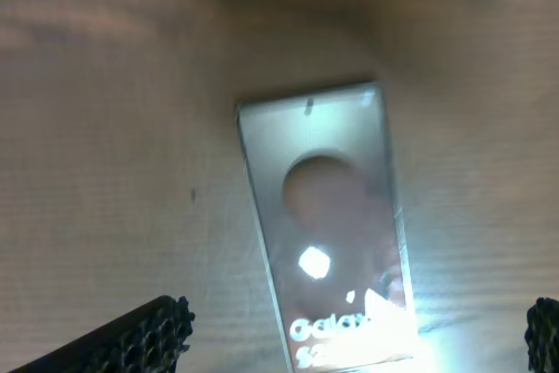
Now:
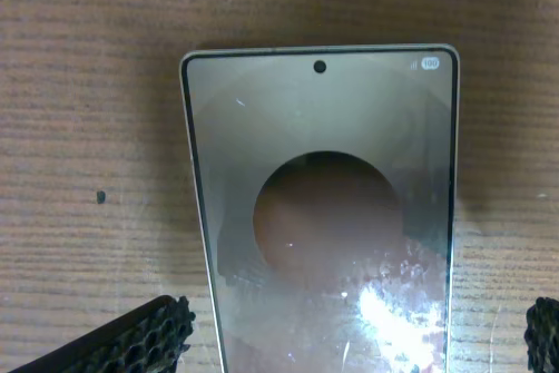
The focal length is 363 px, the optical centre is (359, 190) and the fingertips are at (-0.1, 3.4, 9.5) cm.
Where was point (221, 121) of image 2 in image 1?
[260, 143]
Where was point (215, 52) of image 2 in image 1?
[254, 104]
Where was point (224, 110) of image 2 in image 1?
[261, 136]
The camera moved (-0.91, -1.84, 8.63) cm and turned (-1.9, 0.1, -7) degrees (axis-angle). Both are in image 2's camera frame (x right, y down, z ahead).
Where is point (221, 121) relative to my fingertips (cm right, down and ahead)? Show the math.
In image 1: (260, 143)
Lens distortion: small
Corrected for the turn = (260, 143) rotated by (1.9, -0.1, 7) degrees = (266, 119)
Disparity in x = 266 - 221 = 45 px
Pixels from centre = 266 - 359 = -93 px
Depth = (focal length * move right - pixels from centre * move ahead) / disparity = (363 * (-0.91) - (-93) * 8.63) / 45 = (-330.33 - (-802.59)) / 45 = 472.26 / 45 = 10.5 cm
Right of the camera = (x - centre x) * depth / focal length = (221 - 359) * 10.5 / 363 = -4.0 cm
Down from the camera = (y - centre y) * depth / focal length = (121 - 190) * 10.5 / 363 = -2.0 cm
Offset = (right, down, depth) - fingertips = (-4.0, -2.0, 10.5) - (-0.1, 3.4, 9.5) = (-3.9, -5.4, 1.0) cm
Is that point where the fingertips would close? no
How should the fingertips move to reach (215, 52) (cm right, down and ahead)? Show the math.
In image 1: (254, 104)
Lens distortion: small
Corrected for the turn = (254, 104) rotated by (1.9, -0.1, 7) degrees = (264, 79)
Disparity in x = 264 - 215 = 49 px
Pixels from centre = 264 - 359 = -95 px
Depth = (focal length * move right - pixels from centre * move ahead) / disparity = (363 * (-0.91) - (-95) * 8.63) / 49 = (-330.33 - (-819.85)) / 49 = 489.52 / 49 = 10.0 cm
Right of the camera = (x - centre x) * depth / focal length = (215 - 359) * 10.0 / 363 = -4.0 cm
Down from the camera = (y - centre y) * depth / focal length = (52 - 190) * 10.0 / 363 = -3.8 cm
Offset = (right, down, depth) - fingertips = (-4.0, -3.8, 10.0) - (-0.1, 3.4, 9.5) = (-3.9, -7.2, 0.5) cm
Is that point where the fingertips would close? no
